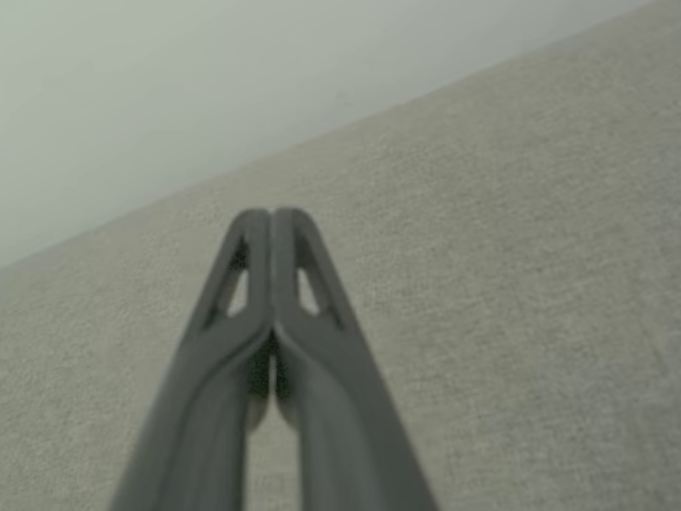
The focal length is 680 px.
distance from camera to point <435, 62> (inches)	23
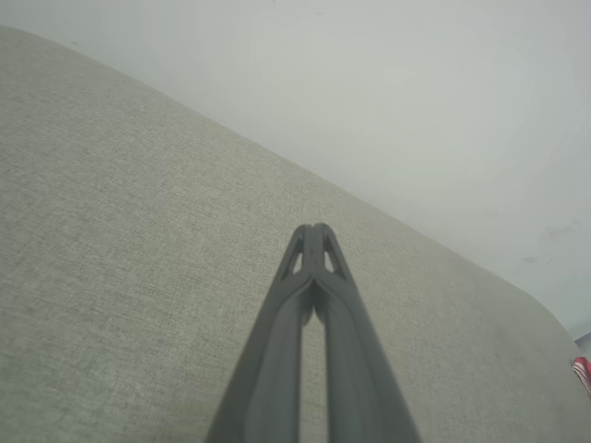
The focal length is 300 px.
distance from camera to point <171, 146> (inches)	13
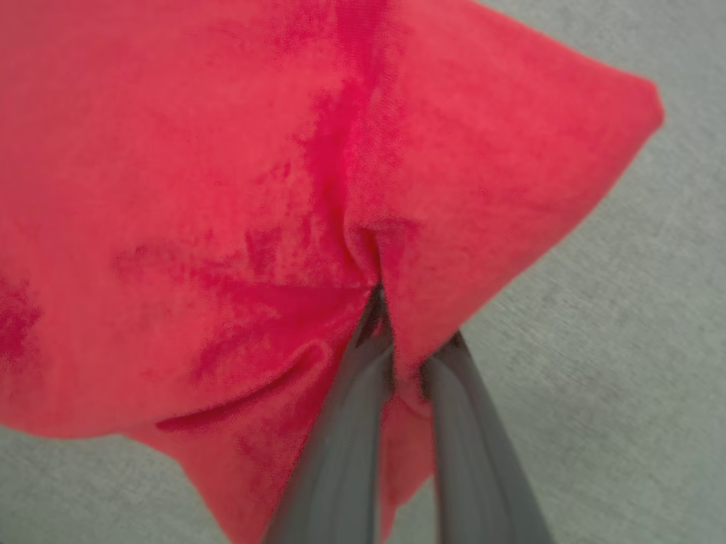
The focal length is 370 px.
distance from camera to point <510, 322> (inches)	6
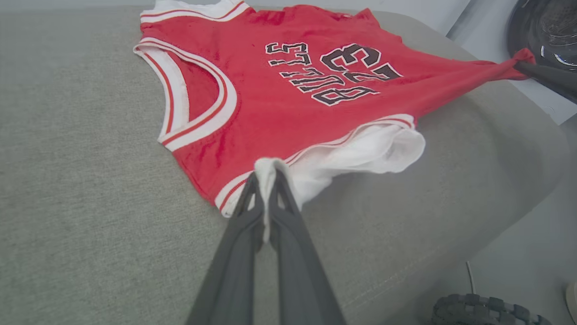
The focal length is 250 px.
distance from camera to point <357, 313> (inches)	7
